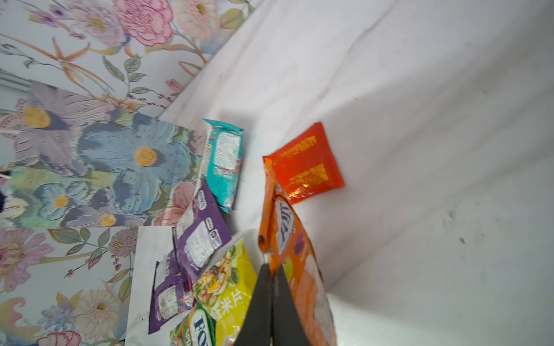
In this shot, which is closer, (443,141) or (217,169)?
(443,141)

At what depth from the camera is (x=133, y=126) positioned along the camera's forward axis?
0.358 m

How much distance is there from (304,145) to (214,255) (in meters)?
0.264

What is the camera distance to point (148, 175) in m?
0.382

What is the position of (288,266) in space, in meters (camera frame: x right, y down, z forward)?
(0.009, 0.046, 0.093)

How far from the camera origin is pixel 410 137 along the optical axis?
7.34 inches

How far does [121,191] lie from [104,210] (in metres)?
0.039

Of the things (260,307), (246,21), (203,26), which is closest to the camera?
(260,307)

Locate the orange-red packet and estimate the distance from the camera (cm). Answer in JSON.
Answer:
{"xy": [306, 167], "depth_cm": 24.3}

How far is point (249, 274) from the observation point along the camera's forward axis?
0.264 m

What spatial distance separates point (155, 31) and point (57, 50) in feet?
0.926

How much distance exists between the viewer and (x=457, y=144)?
16.3 cm

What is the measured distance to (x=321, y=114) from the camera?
26.0cm

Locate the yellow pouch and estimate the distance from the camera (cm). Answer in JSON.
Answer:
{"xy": [228, 287], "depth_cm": 26.1}

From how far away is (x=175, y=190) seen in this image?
1.387ft

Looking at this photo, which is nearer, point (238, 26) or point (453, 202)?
point (453, 202)

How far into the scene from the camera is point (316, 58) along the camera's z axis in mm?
281

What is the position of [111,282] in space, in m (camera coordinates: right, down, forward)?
(-0.533, 0.375, 0.653)

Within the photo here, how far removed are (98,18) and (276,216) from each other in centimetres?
65.7
